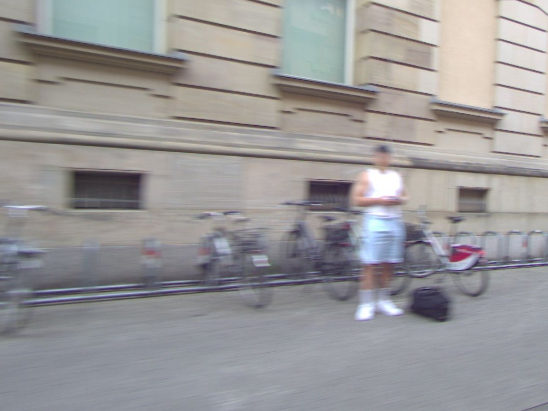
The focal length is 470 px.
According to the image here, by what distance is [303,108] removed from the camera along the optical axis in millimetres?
7772

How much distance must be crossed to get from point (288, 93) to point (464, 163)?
3.90 meters

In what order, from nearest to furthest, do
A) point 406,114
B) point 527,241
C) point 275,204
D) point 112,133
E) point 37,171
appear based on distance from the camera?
1. point 37,171
2. point 112,133
3. point 275,204
4. point 406,114
5. point 527,241

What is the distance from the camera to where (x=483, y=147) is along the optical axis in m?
9.56

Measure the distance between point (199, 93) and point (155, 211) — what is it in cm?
178

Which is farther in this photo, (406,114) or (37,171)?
(406,114)

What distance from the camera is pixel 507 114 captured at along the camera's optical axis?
9.75 metres

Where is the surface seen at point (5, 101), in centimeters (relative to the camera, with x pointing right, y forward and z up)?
(-319, 601, 120)

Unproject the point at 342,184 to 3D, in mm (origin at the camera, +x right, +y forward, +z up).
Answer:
(1210, 8066, 361)

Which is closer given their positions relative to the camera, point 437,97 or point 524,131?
point 437,97

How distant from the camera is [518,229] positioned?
343 inches

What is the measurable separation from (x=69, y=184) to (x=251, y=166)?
7.97 ft

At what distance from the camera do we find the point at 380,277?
5358mm

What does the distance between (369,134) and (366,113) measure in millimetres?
374

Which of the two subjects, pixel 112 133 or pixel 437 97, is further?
pixel 437 97

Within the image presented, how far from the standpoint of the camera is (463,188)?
9259mm

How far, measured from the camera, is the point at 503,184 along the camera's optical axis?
9.41 meters

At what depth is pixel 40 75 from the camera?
6.21 m

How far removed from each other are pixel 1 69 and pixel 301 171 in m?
4.08

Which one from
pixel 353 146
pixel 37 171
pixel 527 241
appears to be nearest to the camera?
pixel 37 171

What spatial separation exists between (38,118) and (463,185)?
7231mm

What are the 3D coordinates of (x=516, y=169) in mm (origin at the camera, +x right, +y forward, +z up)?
(5242, 9567, 740)

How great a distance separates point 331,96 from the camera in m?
7.93
